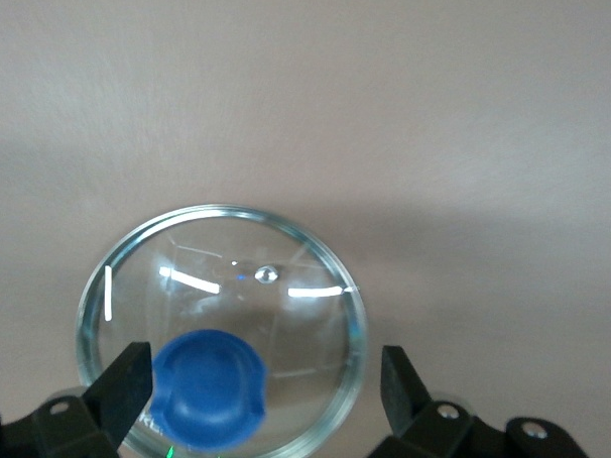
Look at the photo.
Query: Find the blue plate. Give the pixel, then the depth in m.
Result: This photo doesn't show any blue plate.
